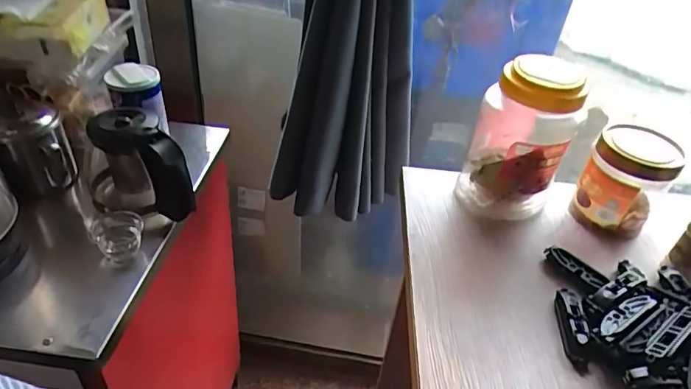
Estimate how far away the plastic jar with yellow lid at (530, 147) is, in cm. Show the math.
Opposite edges: (551, 56), (497, 219)
True size ≈ 19.4 cm
Size in the image = sqrt((551 - 497)^2 + (219 - 56)^2) = 172 px
Focal length ≈ 490 px
Distance from the camera = focal length * true size / size in the image = 490 * 19.4 / 172 = 55.3 cm
